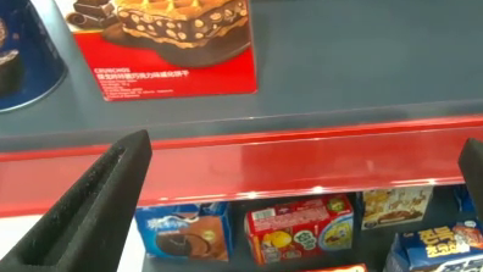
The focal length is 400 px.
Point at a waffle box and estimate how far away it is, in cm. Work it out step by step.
Pixel: (153, 3)
Edges: (67, 25), (249, 15)
Size in pixels = sqrt((249 - 67)^2 + (25 - 15)^2) = 182 px
True size ≈ 9.4 cm
Depth = focal length * true size / size in pixels = 400 * 9.4 / 182 = 20.7 cm
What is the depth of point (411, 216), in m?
0.658
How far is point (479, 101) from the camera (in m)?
0.226
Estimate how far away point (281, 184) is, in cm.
23.7
